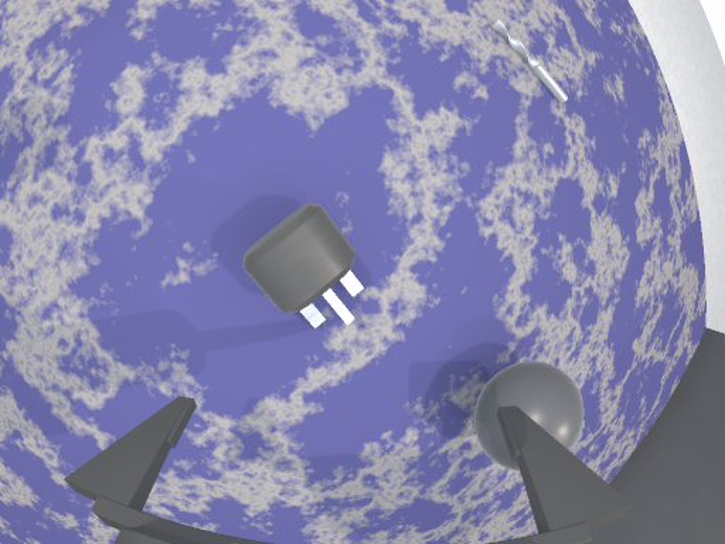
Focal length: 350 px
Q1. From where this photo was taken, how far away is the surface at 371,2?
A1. 137 millimeters

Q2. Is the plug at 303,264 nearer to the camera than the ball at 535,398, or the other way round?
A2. the plug

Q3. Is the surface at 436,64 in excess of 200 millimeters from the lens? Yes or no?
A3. no

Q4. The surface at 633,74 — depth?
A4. 206 millimeters

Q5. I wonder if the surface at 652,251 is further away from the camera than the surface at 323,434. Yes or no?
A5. yes

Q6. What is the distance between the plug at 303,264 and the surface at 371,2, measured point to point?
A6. 136 millimeters

